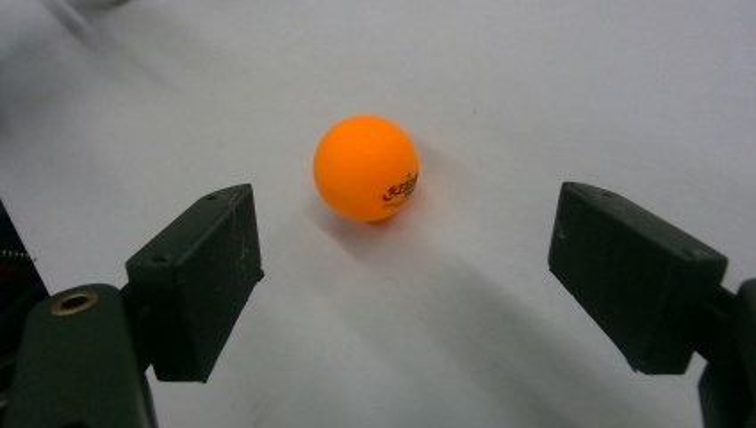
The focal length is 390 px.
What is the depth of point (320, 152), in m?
0.139
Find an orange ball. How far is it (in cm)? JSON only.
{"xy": [366, 168], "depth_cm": 13.0}
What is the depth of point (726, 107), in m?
0.148
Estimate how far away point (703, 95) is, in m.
0.154
